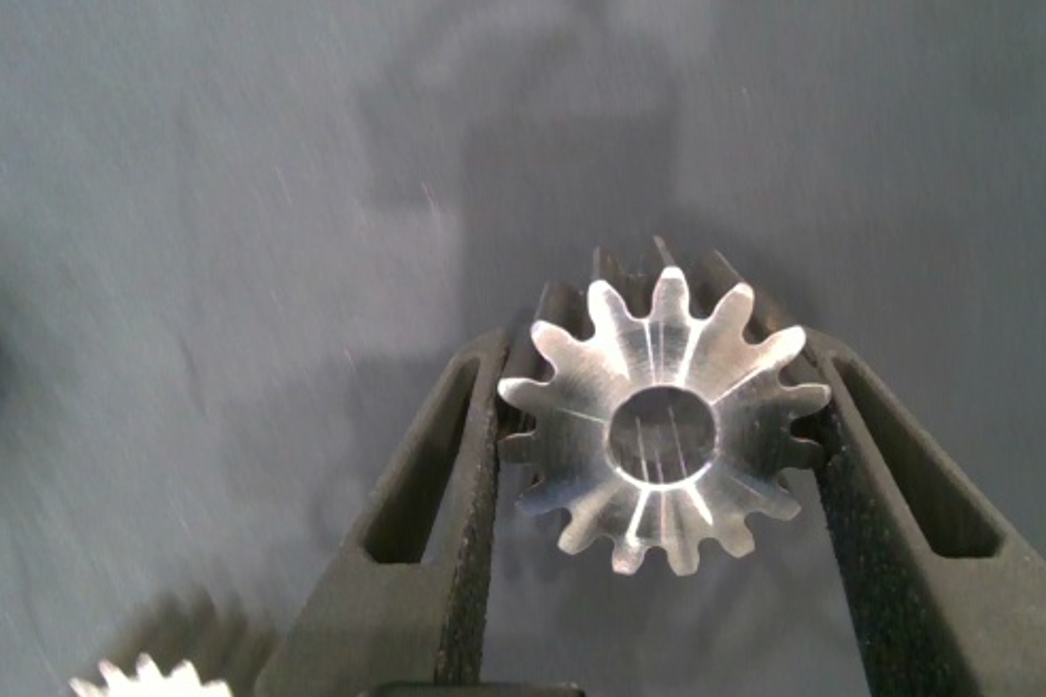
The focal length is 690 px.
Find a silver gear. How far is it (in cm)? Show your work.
Position in the image: (658, 477)
Edges: (507, 454), (829, 391)
Size in pixels = sqrt((829 - 507)**2 + (454 - 391)**2) = 328 px
Real size ~ 4.7 cm
Depth = focal length * real size / size in pixels = 690 * 4.7 / 328 = 9.9 cm
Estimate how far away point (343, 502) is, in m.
0.166
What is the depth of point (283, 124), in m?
0.135
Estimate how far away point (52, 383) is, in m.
0.151
